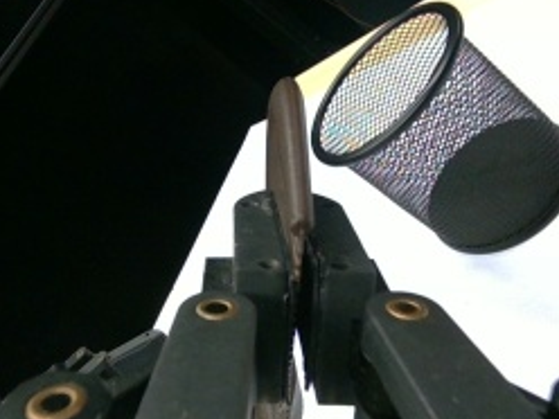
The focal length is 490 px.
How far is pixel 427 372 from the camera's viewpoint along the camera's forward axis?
0.204 feet

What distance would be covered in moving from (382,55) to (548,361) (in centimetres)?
16.1

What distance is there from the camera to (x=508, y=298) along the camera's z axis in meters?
0.237

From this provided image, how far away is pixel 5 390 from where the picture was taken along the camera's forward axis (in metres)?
1.095

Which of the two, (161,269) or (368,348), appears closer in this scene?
(368,348)

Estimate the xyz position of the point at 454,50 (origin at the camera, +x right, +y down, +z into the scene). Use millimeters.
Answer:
(68, -62, 196)

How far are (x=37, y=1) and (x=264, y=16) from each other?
0.627 meters

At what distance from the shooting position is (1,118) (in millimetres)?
1125

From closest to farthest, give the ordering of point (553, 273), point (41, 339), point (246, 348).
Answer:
point (246, 348) < point (553, 273) < point (41, 339)

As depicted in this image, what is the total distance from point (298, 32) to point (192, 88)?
371 mm

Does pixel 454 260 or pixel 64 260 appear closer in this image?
pixel 454 260

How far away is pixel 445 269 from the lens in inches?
10.84

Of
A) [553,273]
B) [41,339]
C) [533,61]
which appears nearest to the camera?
[553,273]

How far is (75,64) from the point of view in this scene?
1249mm

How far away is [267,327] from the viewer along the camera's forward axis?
0.269 ft

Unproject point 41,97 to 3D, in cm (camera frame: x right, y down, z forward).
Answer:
(-60.1, -28.2, 118.9)

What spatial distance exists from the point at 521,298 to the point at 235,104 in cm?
139.9

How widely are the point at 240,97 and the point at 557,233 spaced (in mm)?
1409

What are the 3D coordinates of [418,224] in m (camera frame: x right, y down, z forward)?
(0.085, 0.009, 0.311)

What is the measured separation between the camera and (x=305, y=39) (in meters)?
1.524

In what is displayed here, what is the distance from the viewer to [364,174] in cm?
23.5

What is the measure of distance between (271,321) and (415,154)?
0.492 feet

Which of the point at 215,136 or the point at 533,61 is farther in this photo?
the point at 215,136
